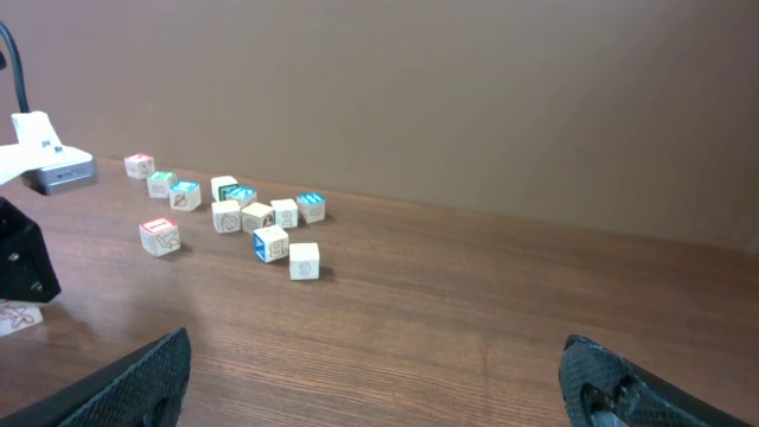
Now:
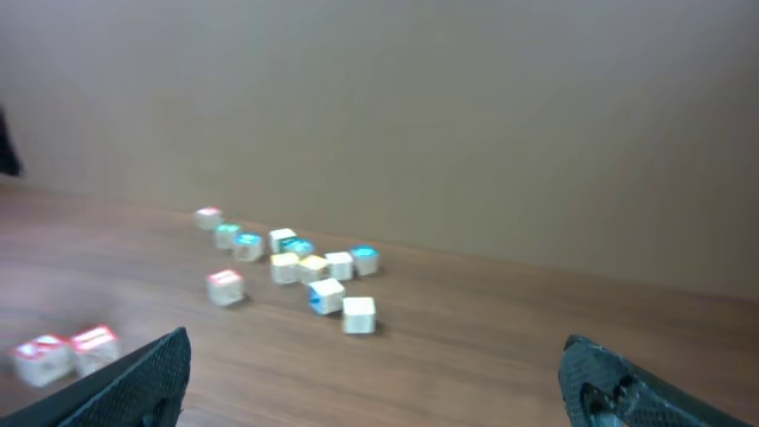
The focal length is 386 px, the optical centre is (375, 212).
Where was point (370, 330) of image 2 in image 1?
[316, 275]
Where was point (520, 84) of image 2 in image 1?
[471, 24]
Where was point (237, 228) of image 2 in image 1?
[173, 175]
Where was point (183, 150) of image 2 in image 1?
[104, 88]
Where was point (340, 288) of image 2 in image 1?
[285, 235]
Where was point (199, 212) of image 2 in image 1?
[130, 160]
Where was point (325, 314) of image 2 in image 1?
[269, 262]
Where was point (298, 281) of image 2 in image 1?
[240, 229]
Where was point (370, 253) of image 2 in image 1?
[317, 200]
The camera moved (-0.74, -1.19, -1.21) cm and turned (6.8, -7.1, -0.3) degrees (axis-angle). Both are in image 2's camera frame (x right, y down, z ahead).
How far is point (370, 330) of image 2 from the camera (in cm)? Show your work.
Match in image 1: (316, 275)
Lens distortion: small
Without the rotation = (316, 275) rotated by (-6.8, 7.1, 0.3) degrees = (363, 322)
Disparity in y = 322 - 330 = -8 px, too small to triangulate
Estimated depth ≈ 42.8 cm
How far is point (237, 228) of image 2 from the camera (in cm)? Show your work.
Match in image 1: (173, 175)
Lens distortion: small
Without the rotation = (173, 175) rotated by (-6.8, 7.1, 0.3) degrees = (231, 221)
Disparity in y = 221 - 228 = -7 px, too small to triangulate
Estimated depth ≈ 60.1 cm
